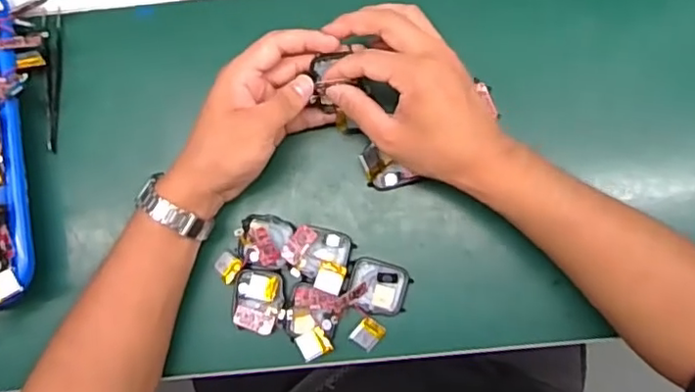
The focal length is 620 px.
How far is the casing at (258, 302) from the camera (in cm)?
47.0
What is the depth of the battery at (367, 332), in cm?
46.6
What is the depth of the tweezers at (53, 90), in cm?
49.4
